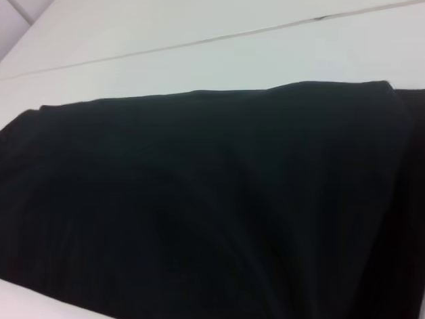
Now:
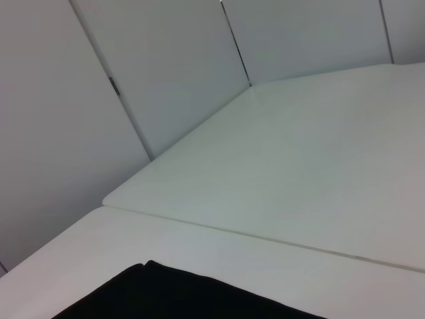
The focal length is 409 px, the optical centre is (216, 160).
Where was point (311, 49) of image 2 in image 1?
out of view
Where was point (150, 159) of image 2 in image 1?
[29, 24]
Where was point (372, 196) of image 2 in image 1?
out of view
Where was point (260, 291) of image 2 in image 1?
[144, 92]
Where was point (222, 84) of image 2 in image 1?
out of view
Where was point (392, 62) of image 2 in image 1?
out of view
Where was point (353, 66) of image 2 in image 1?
out of view
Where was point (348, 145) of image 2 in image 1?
out of view
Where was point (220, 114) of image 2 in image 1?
out of view
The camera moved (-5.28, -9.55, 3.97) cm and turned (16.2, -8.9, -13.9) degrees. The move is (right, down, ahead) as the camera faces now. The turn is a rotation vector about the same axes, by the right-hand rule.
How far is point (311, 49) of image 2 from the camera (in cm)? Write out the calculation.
In image 1: out of view, so can't triangulate
Estimated depth ≈ 101.4 cm
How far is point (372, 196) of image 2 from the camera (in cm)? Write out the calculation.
In image 1: out of view, so can't triangulate
Estimated depth ≈ 52.9 cm
